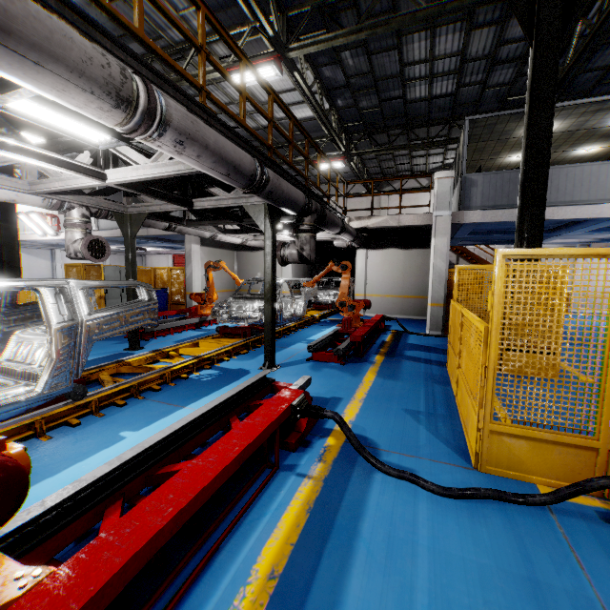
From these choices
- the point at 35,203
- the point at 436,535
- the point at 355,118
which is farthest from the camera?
the point at 355,118

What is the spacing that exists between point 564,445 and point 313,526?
245cm

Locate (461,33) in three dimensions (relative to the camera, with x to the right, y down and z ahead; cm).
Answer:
(466, -806, 906)

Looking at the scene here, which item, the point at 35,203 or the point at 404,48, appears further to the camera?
the point at 404,48

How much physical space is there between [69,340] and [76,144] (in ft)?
9.75

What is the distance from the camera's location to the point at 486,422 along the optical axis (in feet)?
10.0

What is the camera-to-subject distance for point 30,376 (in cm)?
409

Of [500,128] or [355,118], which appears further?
[355,118]

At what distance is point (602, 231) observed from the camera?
11625 mm

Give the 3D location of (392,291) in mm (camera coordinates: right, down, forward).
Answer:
(4206, -667, 14711)

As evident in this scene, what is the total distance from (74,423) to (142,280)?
39.1 feet

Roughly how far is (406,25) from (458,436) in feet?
29.9

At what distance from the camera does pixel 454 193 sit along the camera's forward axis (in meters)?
12.3

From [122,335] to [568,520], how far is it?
10.5m

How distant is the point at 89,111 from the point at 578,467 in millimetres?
5232

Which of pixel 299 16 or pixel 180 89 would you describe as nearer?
pixel 180 89

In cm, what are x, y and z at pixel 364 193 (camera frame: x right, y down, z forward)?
(444, -834, 2272)

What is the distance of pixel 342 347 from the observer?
267 inches

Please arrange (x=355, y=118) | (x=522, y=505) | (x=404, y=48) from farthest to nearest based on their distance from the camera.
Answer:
(x=355, y=118) → (x=404, y=48) → (x=522, y=505)

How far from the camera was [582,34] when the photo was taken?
29.6 ft

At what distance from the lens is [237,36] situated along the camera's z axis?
30.6ft

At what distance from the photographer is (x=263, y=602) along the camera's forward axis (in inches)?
72.5

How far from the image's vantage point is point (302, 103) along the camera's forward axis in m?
12.7
